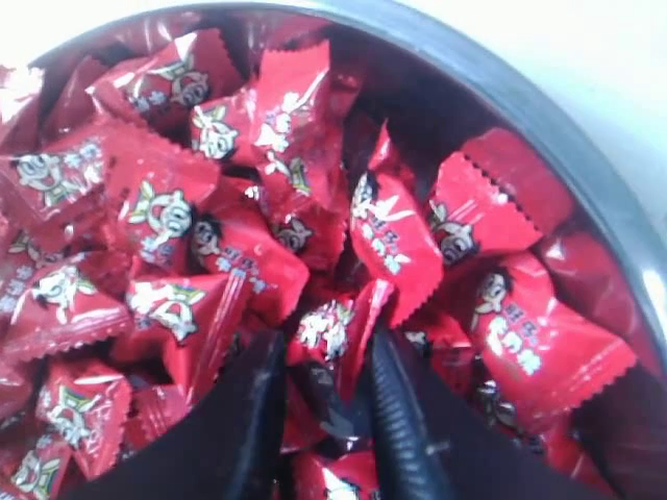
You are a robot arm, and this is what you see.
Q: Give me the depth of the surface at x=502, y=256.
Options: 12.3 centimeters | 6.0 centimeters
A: 12.3 centimeters
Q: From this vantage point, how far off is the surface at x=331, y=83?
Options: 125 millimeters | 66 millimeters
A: 125 millimeters
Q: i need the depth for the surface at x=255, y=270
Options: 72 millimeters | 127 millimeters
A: 127 millimeters
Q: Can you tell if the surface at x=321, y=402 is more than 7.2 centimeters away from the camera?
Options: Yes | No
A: Yes
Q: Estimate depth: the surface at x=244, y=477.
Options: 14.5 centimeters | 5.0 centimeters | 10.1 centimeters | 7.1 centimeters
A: 7.1 centimeters
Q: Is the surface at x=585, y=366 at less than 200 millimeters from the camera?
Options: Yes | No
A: Yes
